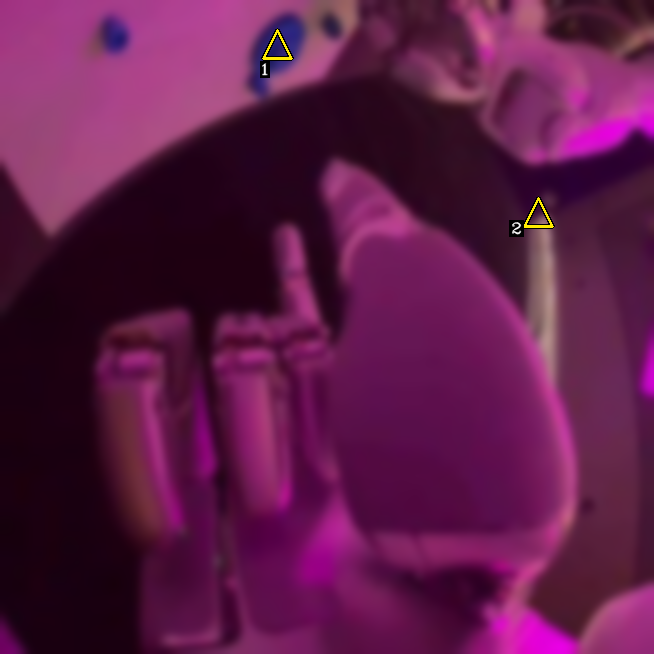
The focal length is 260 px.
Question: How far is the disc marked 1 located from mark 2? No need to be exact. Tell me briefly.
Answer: The distance is about 2776 millimeters.

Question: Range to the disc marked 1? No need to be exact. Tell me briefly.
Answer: 183 millimeters.

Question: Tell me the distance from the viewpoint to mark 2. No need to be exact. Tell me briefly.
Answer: Close to 1853 millimeters.

